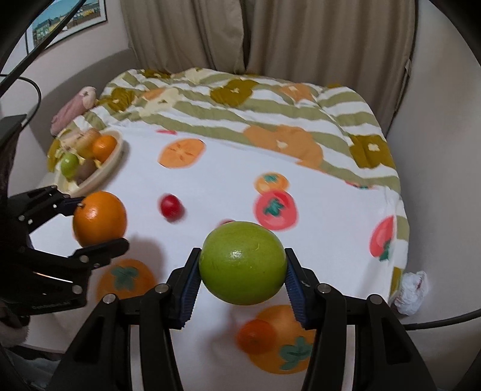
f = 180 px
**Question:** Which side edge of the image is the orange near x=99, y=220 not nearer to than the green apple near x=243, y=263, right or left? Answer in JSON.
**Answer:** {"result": "right"}

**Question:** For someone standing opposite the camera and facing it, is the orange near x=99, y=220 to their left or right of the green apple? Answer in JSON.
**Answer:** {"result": "right"}

